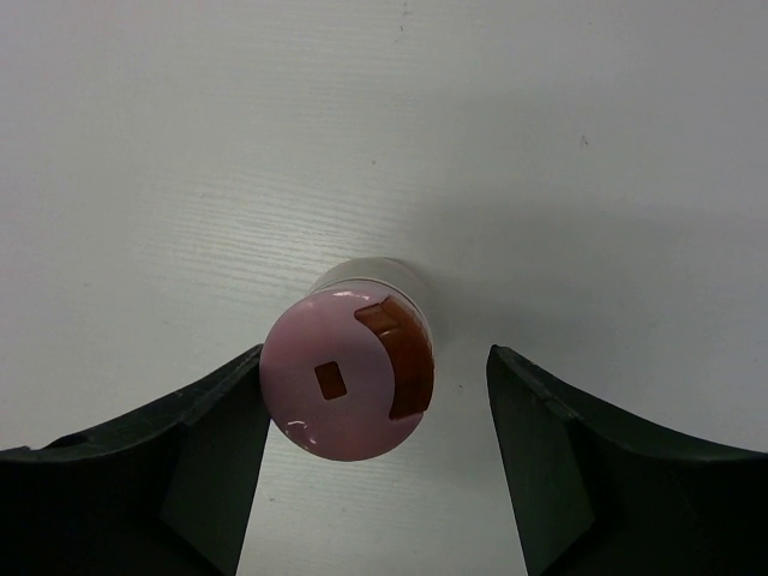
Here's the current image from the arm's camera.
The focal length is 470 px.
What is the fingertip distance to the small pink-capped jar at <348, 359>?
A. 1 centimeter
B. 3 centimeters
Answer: B. 3 centimeters
